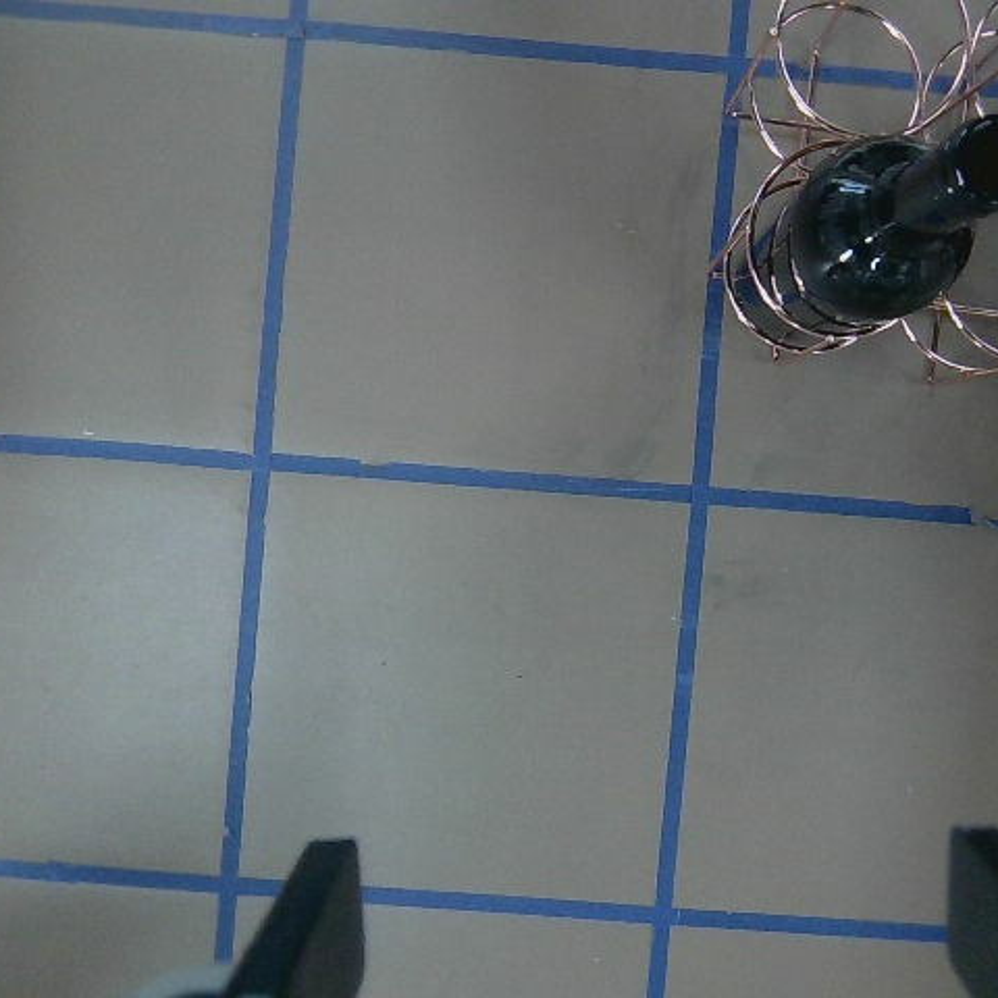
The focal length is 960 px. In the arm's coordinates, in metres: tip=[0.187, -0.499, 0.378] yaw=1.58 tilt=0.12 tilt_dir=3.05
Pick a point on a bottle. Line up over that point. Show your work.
Bottle: at (870, 240)
Where the gripper would land: (593, 622)
Offset right in the picture ≈ 0.099 m
Offset up in the picture ≈ 0.158 m
Picture right, in the arm's axes = (cos(yaw), sin(yaw)) = (cos(1.58), sin(1.58)) = (-0.009, 1.000)
Picture up, in the arm's axes = (-sin(yaw), cos(yaw)) = (-1.000, -0.009)
Move = offset right × picture right + offset up × picture up = 0.099 × (-0.009, 1.000) + 0.158 × (-1.000, -0.009) = (-0.159, 0.098) m
Target = tip + move = (0.187, -0.499) + (-0.159, 0.098) = (0.028, -0.401) m
Length of the move = √((-0.159)² + 0.098²) = 0.187 m
Already lined up (within 0.02 m)? 0.187 ≥ 0.02, so no
